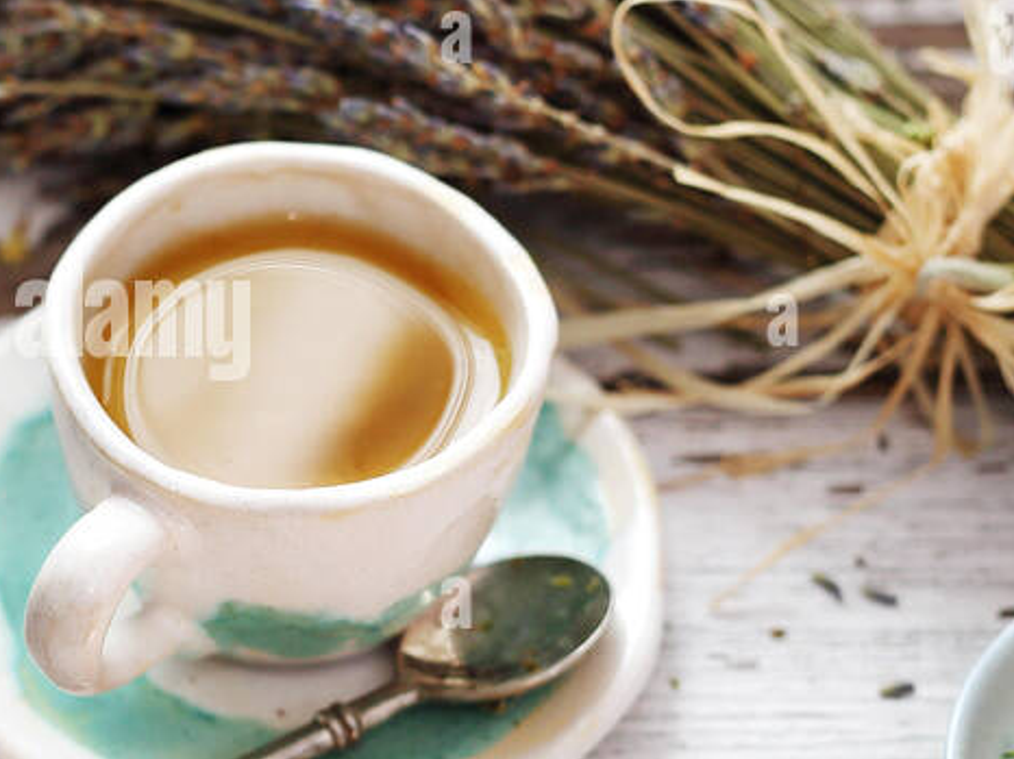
Could you tell me the width of the white ceramic cup at (270, 533)?
a: 3.1 inches b: 5.4 inches
a
Tell me how far it is between the raffia twine bow at (908, 242) and the metal teaspoon at (431, 666).
a: 9.8 inches b: 4.9 inches c: 13.9 inches d: 6.9 inches
b
Any idea how far the white ceramic cup at (270, 533) is from the turquoise glazed saucer at (244, 703)?
a: 4.7 inches b: 3.3 inches c: 1.6 inches d: 2.3 inches
d
Which sits further from the lens, the white ceramic cup at (270, 533) or the raffia twine bow?
a: the raffia twine bow b: the white ceramic cup
a
What's the distance from my viewpoint to the turquoise glazed saucer at (244, 703)?
a: 24.0 inches b: 14.2 inches
a
What depth would a depth sensor at the camera report for the metal teaspoon?
a: 23.6 inches b: 36.6 inches
a
